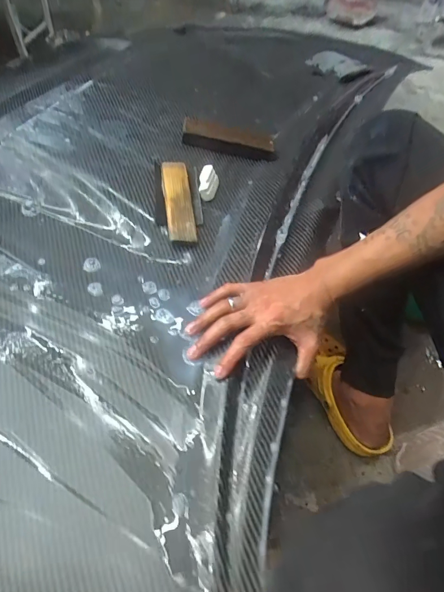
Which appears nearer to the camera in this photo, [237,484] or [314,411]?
[237,484]

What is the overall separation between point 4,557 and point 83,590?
2.83 inches

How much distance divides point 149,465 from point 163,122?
52.7 centimetres

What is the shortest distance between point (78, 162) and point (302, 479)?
0.613 meters

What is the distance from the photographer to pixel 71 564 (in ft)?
1.064

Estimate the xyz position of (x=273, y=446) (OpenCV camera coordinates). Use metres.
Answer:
(0.051, 0.149, 0.393)

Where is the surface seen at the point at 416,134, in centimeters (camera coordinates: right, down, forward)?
(23.8, -19.8, 48.4)

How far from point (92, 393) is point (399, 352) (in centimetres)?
44.3

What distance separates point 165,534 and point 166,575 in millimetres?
29

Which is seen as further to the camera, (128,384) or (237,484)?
(128,384)

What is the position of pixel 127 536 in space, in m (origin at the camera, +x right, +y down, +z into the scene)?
(-0.080, 0.205, 0.338)

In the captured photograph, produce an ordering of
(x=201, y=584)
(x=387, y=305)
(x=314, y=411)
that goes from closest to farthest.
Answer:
(x=201, y=584), (x=387, y=305), (x=314, y=411)

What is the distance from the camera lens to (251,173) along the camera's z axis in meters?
0.653

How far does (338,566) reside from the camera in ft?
0.600

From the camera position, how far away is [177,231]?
1.714 feet

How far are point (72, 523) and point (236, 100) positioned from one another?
1.128 metres

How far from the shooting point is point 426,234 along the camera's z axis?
41.0 centimetres

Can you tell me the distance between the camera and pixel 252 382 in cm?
43.7

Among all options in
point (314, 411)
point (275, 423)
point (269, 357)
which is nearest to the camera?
point (275, 423)

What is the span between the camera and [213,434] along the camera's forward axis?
0.391 m

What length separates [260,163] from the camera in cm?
67.4

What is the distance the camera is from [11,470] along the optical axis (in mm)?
360
